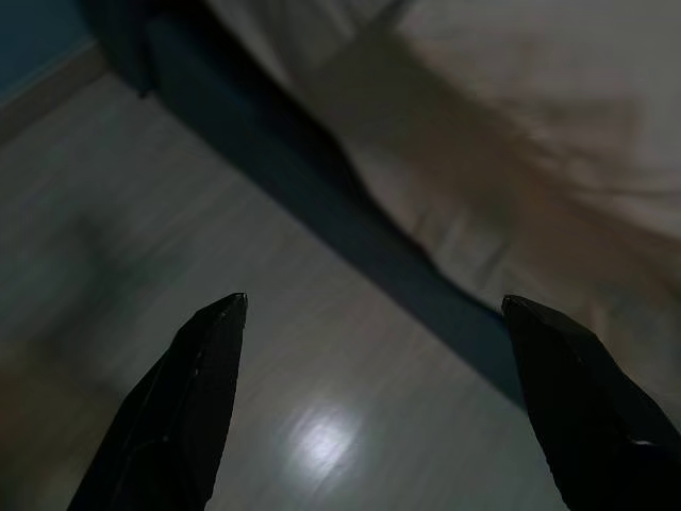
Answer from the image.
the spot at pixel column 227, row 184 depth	0.793 m
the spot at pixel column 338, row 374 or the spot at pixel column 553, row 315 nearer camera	the spot at pixel column 553, row 315
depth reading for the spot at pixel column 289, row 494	0.629 m
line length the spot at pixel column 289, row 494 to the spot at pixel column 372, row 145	0.511 m
